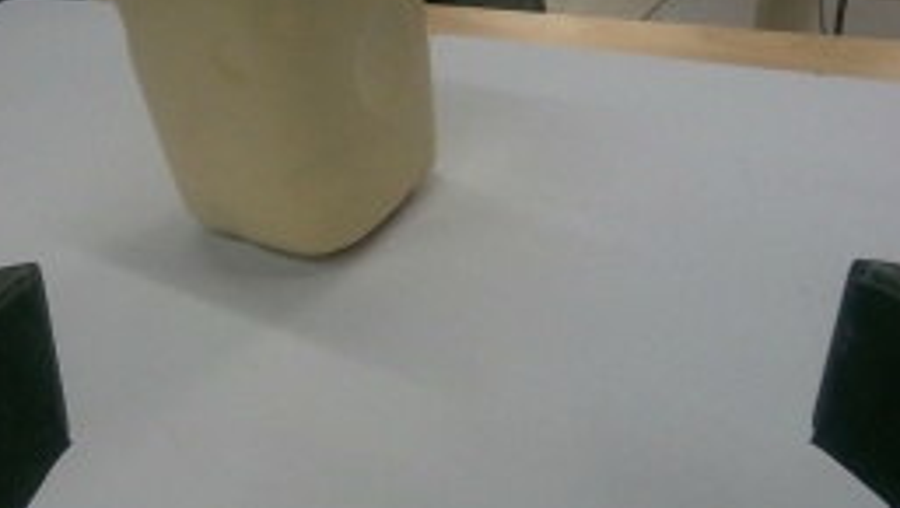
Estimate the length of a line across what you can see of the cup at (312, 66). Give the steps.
Actual span ≈ 9.9 cm
Opposite edges: (141, 84), (427, 54)
Span in the image = √((427 − 141)² + (84 − 54)²) = 288 px
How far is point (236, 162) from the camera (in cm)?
25.6
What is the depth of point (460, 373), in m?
0.219
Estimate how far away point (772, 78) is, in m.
0.340
